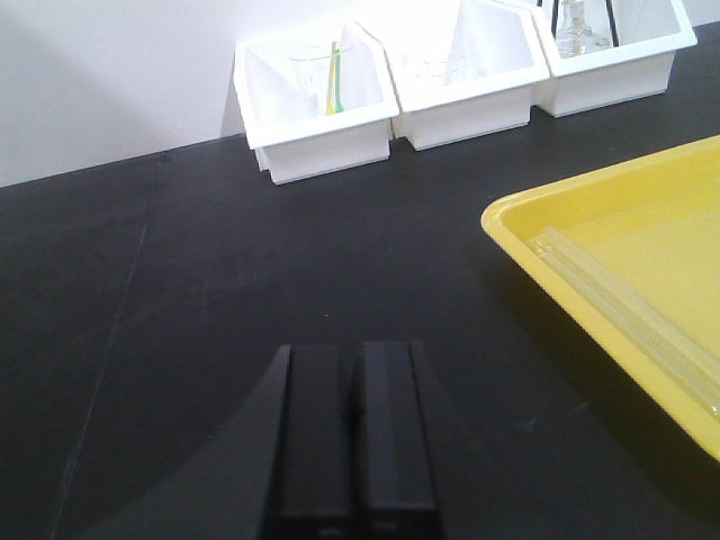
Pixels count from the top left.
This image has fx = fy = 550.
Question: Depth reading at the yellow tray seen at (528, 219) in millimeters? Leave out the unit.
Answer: 405

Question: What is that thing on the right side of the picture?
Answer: A yellow tray

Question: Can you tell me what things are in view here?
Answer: A yellow tray, three white bins with some items inside, a black tabletop, and dark gripper fingers.

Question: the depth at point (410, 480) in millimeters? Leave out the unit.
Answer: 75

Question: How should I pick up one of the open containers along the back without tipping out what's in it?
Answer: Keep it level and lift gently

